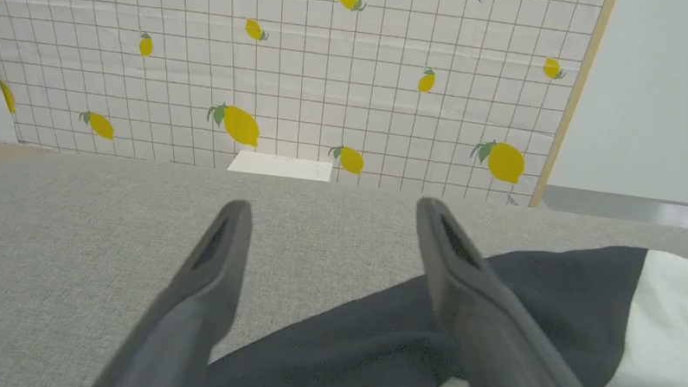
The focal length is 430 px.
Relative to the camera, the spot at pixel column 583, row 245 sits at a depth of 40 cm.
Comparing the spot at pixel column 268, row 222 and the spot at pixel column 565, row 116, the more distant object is the spot at pixel column 565, row 116.
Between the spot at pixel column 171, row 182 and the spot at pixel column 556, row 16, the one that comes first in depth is the spot at pixel column 171, row 182.
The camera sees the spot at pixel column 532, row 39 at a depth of 82 cm.
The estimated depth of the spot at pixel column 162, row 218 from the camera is 35 cm.
